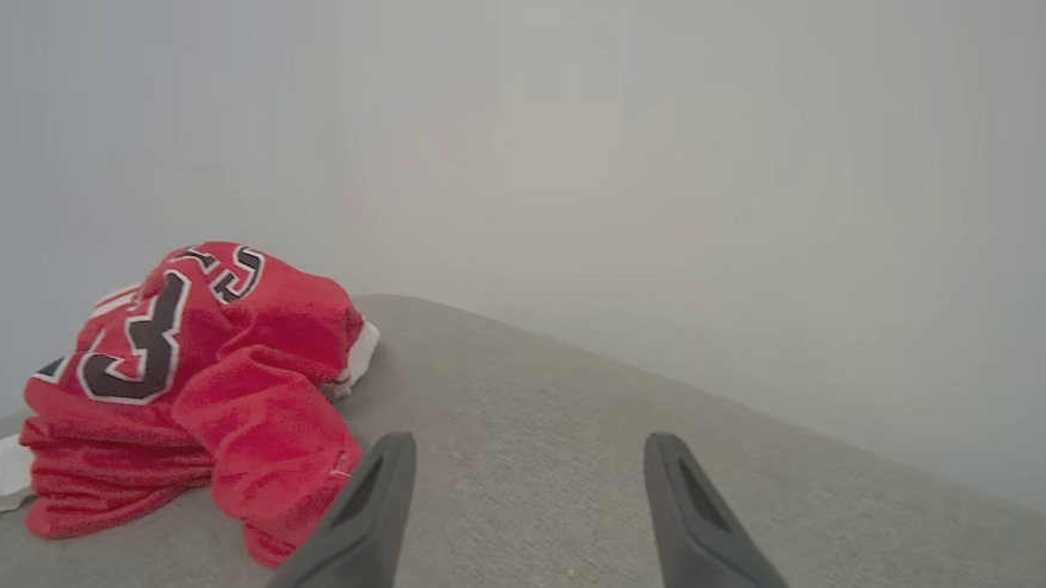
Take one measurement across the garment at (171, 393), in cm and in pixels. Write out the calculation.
Actual span ≈ 14.6 cm
Edge pixels: (33, 376), (339, 415)
Span in pixels = √((339 - 33)² + (415 - 376)²) = 308 px
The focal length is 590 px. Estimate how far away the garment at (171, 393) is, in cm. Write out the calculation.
Depth = focal length · actual span / span in pixels = 590 · 14.6 / 308 = 28.0 cm
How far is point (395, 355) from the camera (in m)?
0.428
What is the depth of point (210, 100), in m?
0.819
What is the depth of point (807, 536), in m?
0.255
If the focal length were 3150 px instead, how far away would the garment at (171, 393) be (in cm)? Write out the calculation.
Depth = focal length · actual span / span in pixels = 3150 · 14.6 / 308 = 149.3 cm
